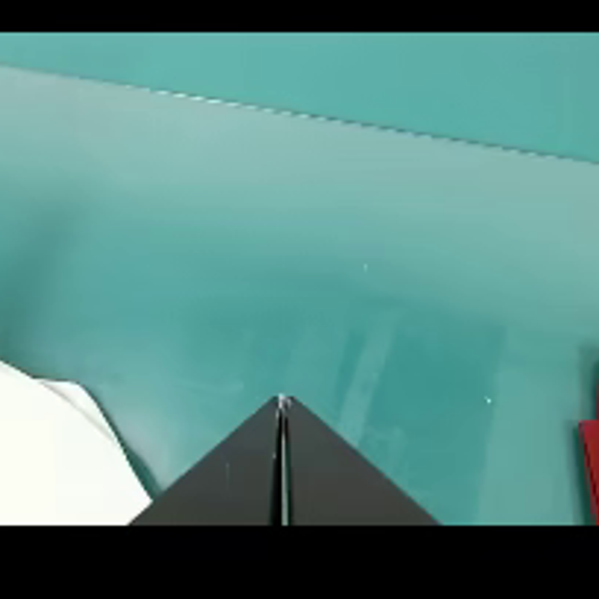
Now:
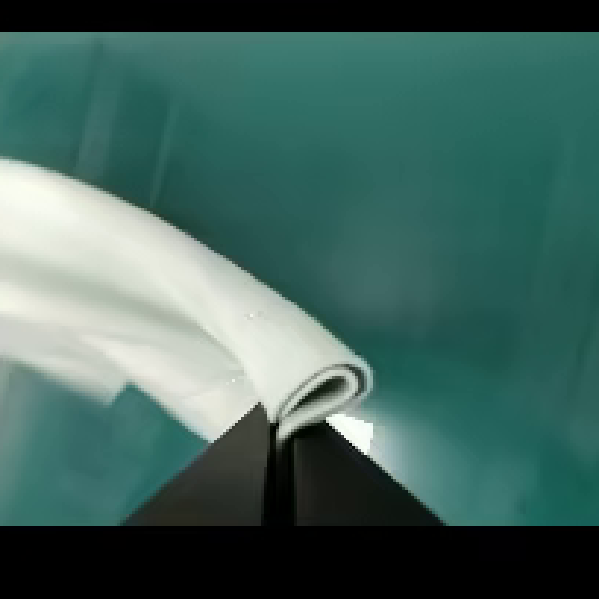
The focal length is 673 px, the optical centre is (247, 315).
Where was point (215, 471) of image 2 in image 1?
on the gripper
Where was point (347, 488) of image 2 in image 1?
on the gripper
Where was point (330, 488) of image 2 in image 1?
on the gripper
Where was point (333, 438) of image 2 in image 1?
on the gripper
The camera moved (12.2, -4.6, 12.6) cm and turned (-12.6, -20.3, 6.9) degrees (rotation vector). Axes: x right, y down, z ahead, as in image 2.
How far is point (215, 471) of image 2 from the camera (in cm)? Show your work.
Match in image 1: it moves with the camera, so can't triangulate
Depth ≈ 12.3 cm
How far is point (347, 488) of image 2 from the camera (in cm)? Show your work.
Match in image 1: it moves with the camera, so can't triangulate
Depth ≈ 11.8 cm
